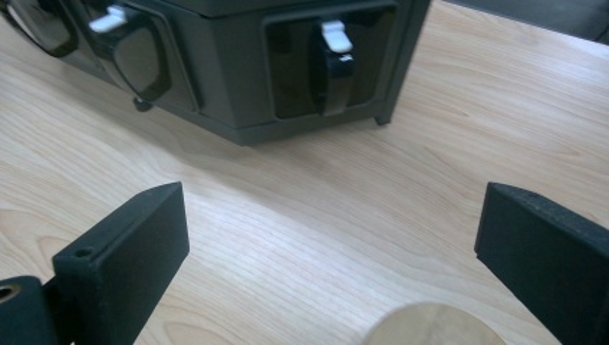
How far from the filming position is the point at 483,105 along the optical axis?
11.07 inches

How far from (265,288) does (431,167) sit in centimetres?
15.6

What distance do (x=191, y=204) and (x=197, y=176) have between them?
25 millimetres

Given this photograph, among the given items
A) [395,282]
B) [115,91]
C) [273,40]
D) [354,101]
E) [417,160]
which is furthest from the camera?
[115,91]

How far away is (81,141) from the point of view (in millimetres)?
269

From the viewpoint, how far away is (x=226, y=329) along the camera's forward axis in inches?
7.49

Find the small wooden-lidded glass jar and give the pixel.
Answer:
(433, 325)

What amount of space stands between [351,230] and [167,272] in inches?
6.20

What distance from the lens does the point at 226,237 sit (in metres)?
0.221

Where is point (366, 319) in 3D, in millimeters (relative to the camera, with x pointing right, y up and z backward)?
(39, -90, -191)

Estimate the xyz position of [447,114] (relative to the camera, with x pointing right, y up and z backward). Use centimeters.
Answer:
(12.7, 5.2, -27.7)

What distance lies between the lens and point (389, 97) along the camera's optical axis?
0.237 meters

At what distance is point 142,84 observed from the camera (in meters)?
0.205

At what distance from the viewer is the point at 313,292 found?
200 mm

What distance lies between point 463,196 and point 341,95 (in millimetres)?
126

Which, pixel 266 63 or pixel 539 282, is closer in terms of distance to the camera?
pixel 539 282

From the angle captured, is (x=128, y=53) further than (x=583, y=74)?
No

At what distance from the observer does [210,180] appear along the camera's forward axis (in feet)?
0.807
